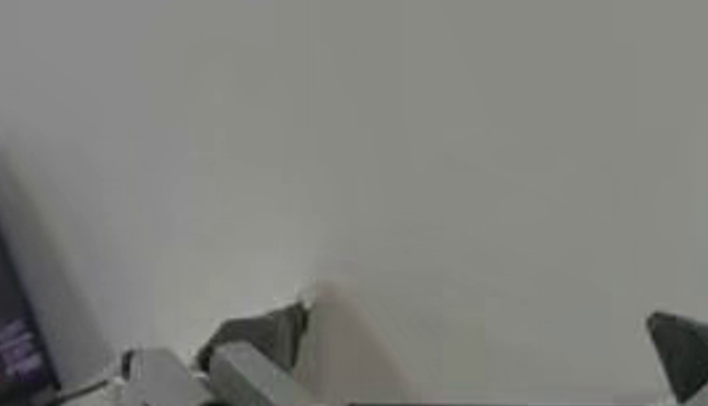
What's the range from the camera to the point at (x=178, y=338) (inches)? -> The depth is 32.2 in.
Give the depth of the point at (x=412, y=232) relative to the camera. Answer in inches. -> Maybe 28.4 in.
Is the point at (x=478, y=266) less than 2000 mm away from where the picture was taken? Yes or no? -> yes
